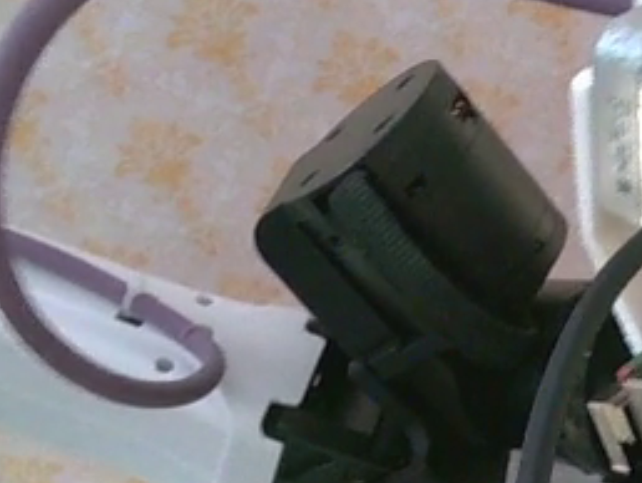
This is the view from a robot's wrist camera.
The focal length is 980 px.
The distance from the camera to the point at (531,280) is 252 millimetres.
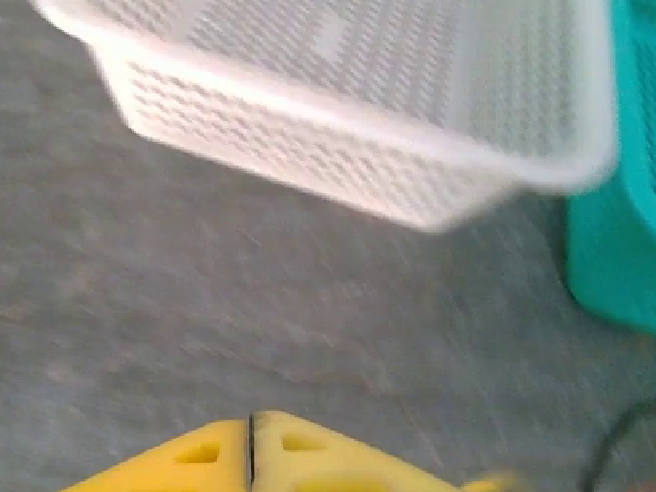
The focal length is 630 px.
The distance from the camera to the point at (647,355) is 360 millimetres.
